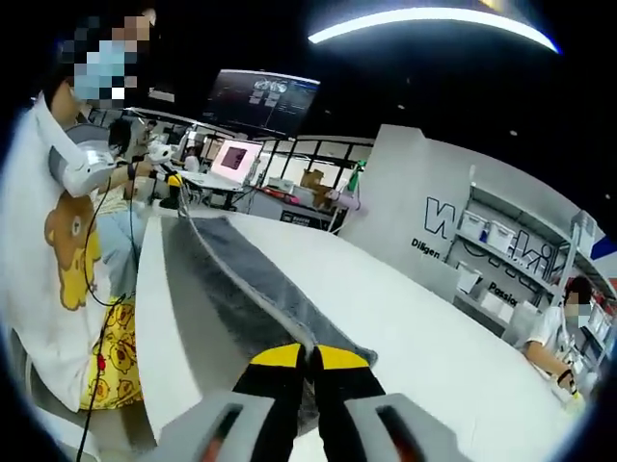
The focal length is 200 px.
**So how far away from us is the point at 464,255 in this picture? Answer in feet. Just the number.**
6.5

**Report the depth value at the point at 330,214. Answer in feet. Just the number.**
9.9

**The point at 184,356 and the point at 467,308: which of them is farther from the lens?**
point at 467,308

**what depth is the point at 254,388 at
Answer in feet. Just the number.**
0.2

**The point at 399,170 is further than the point at 434,372 by how much? Answer in feet. Just the number.**
7.3

**How far do you reckon the point at 467,308 is from the point at 184,356? Answer in feet. Just the number.**
8.5

**Please estimate how far the point at 330,214 lies from the point at 399,170. Answer in feet. Just the number.**
4.0

